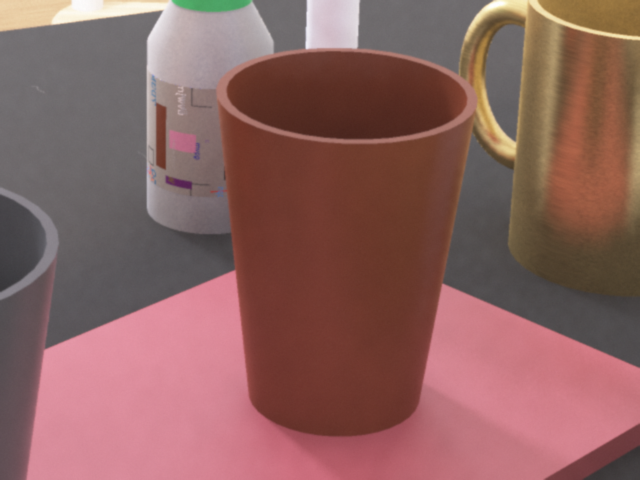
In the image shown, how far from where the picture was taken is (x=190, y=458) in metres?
0.648

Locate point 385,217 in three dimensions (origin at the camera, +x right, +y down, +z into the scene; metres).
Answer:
(0.019, -0.006, 0.624)

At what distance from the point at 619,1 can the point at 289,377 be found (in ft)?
0.762

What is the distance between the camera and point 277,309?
646 mm

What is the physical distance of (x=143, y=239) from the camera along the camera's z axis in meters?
0.804

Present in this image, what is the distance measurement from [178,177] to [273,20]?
0.239 m

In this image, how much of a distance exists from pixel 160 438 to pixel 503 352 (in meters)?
0.125

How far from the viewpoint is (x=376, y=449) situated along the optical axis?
2.155ft

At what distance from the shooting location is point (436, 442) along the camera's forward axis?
2.172ft

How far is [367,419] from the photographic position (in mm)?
662

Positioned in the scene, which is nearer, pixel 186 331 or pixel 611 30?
pixel 186 331

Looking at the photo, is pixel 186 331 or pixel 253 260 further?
pixel 186 331

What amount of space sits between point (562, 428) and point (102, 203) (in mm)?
235

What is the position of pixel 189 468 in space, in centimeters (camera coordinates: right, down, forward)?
(-3.8, 6.7, 64.3)

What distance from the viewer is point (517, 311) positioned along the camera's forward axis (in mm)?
762

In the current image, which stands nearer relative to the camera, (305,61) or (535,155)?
(305,61)

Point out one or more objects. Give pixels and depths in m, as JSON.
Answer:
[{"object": "mug", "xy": [569, 138], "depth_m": 0.759}]

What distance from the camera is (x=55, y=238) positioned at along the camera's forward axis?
0.554 metres
